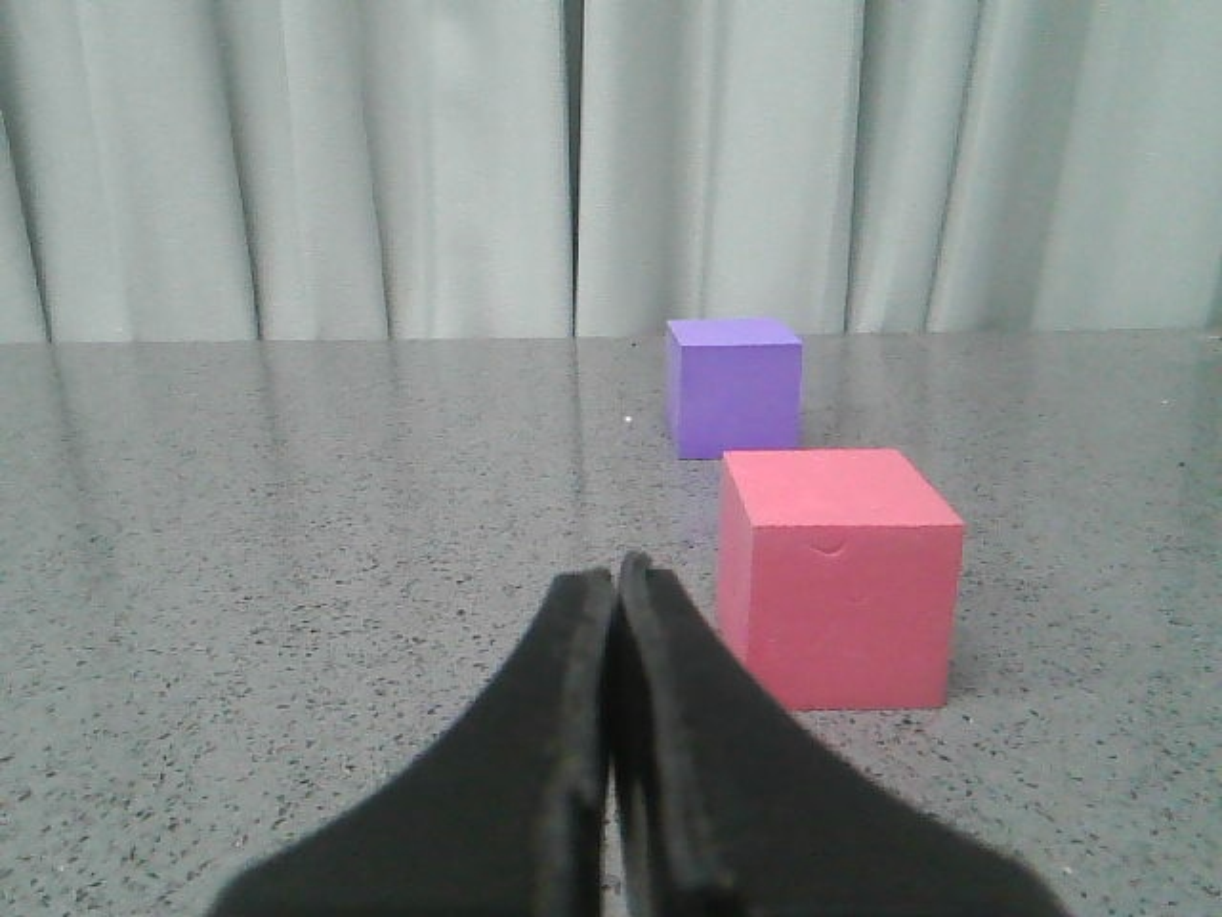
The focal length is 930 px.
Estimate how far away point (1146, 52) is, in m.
0.682
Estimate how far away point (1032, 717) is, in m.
0.275
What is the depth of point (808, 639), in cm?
27.1
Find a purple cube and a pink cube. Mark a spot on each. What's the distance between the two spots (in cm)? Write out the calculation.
Purple cube: at (732, 367), depth ≈ 45.8 cm
Pink cube: at (842, 545), depth ≈ 26.1 cm
Offset across the image ≈ 6.0 cm
Depth offset = 45.8 − 26.1 = 19.7 cm
Distance = √(offset across the image² + depth offset²) = √(6.0² + 19.7²) = 20.6 cm
